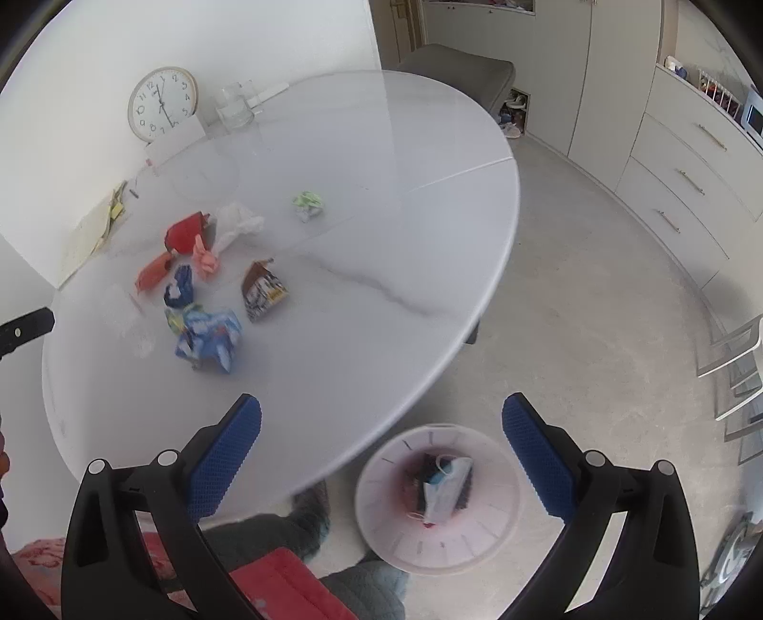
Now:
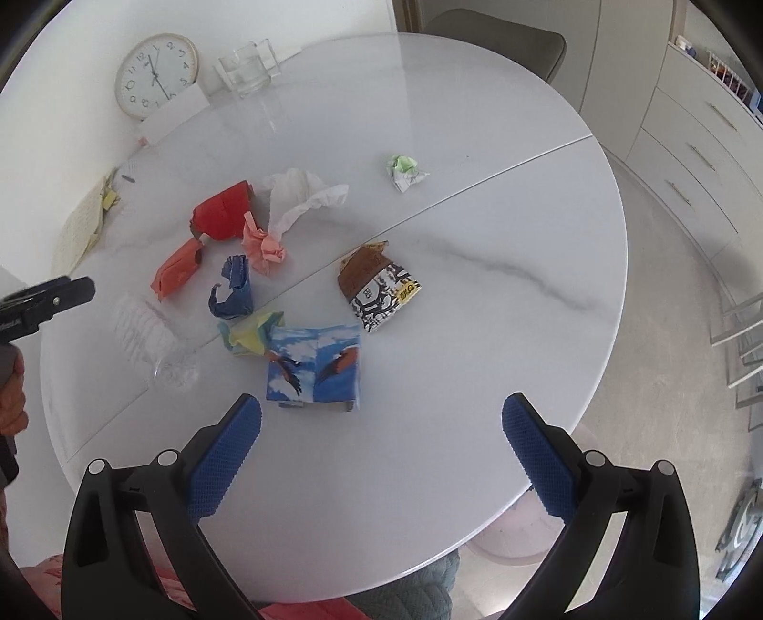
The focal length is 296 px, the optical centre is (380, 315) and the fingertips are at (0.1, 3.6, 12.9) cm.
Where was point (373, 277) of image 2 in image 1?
[254, 283]
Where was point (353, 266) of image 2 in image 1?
[247, 275]
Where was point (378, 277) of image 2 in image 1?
[258, 283]
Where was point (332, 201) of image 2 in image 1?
[251, 229]
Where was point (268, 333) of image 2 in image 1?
[186, 315]
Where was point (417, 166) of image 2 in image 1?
[320, 200]
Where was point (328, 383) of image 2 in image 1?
[207, 347]
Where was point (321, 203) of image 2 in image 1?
[245, 230]
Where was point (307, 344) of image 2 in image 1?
[204, 323]
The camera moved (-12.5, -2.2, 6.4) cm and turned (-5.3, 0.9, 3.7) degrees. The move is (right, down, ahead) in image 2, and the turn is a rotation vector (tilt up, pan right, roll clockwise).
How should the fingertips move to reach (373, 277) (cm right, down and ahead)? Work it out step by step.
Match in image 1: (254, 283)
Lens distortion: too large to triangulate
Depth by eye ≈ 20.1 cm
Right of the camera = (x - centre x) * depth / focal length = (373 - 380) * 20.1 / 296 = -0.5 cm
Down from the camera = (y - centre y) * depth / focal length = (277 - 315) * 20.1 / 296 = -2.6 cm
Offset = (right, down, depth) - fingertips = (-0.5, -2.6, 20.1) - (0.1, 3.6, 12.9) = (-0.6, -6.2, 7.2) cm
Would closing now pinch that exact spot? no
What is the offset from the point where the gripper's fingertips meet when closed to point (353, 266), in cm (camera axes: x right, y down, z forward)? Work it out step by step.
Match in image 1: (247, 275)
Lens distortion: too large to triangulate
Depth by eye ≈ 21.1 cm
Right of the camera = (x - centre x) * depth / focal length = (353 - 380) * 21.1 / 296 = -1.9 cm
Down from the camera = (y - centre y) * depth / focal length = (266 - 315) * 21.1 / 296 = -3.5 cm
Offset = (right, down, depth) - fingertips = (-1.9, -3.5, 21.1) - (0.1, 3.6, 12.9) = (-2.0, -7.1, 8.2) cm
Would closing now pinch that exact spot? no
